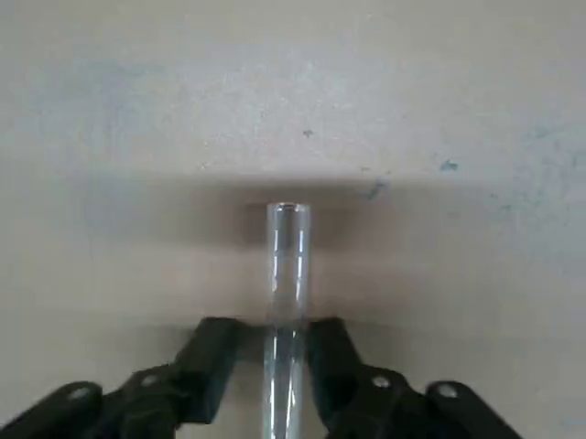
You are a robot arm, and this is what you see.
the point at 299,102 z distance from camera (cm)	15
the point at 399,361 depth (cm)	16
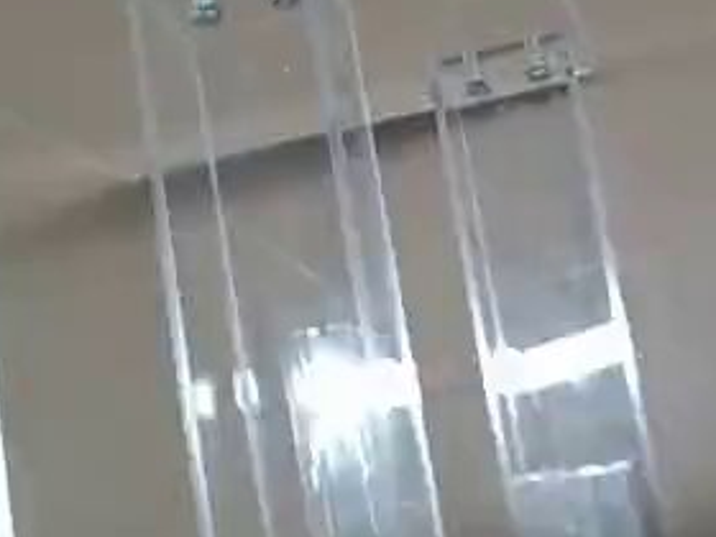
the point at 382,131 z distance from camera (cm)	33
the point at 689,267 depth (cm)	30
